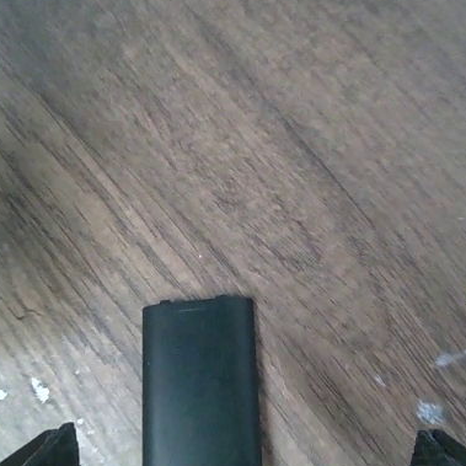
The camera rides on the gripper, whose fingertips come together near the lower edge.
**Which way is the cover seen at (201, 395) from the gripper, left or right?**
left

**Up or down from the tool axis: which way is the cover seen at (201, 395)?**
down

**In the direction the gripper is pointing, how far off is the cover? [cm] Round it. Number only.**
5

